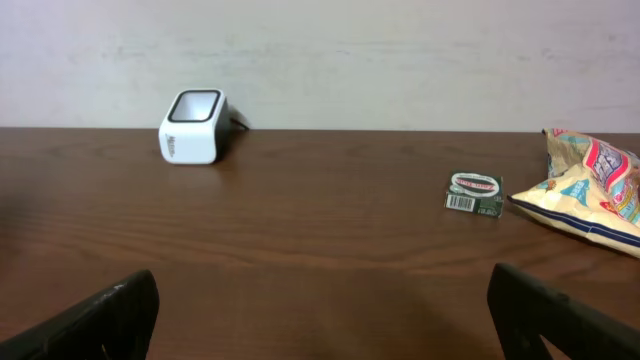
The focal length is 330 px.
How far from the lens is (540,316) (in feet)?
0.24

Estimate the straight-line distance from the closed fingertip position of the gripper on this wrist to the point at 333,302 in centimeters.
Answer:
20.6

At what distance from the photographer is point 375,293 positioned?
0.29 m

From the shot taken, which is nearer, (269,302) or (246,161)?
(269,302)

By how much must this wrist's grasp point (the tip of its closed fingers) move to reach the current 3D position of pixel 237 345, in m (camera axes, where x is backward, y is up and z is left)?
(-0.160, -0.097, 0.063)

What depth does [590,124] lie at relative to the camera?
0.60 meters

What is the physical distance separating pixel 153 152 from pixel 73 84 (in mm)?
237

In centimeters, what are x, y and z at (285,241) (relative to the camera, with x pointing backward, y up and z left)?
(-35.4, -6.9, 3.4)

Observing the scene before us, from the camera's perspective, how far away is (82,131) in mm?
658

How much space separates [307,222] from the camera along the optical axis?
38.3 centimetres

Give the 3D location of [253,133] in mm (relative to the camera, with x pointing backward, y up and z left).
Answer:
(-617, 86, 121)

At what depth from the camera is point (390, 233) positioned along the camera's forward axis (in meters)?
0.37

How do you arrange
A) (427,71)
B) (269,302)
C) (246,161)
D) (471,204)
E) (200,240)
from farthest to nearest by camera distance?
1. (427,71)
2. (246,161)
3. (471,204)
4. (200,240)
5. (269,302)

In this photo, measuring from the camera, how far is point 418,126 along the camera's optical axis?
62.4 cm

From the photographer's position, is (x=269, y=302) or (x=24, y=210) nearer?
(x=269, y=302)

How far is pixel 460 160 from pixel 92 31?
66.6 cm

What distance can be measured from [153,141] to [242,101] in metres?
0.18

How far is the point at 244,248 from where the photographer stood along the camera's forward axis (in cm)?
34.7

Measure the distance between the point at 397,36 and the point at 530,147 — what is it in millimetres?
300

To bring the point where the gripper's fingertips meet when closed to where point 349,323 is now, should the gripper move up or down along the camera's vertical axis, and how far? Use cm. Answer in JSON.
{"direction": "down", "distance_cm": 8.5}

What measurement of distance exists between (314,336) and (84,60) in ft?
2.10

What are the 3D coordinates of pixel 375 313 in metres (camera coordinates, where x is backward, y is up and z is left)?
(-0.277, -0.115, -0.050)

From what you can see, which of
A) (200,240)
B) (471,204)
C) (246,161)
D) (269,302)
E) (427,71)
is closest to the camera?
(269,302)

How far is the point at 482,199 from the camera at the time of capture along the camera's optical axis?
388mm

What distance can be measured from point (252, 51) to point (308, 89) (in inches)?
4.63

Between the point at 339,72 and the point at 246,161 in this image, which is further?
the point at 339,72

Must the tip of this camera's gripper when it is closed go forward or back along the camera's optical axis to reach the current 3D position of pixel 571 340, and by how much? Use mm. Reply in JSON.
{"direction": "back", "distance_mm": 30}
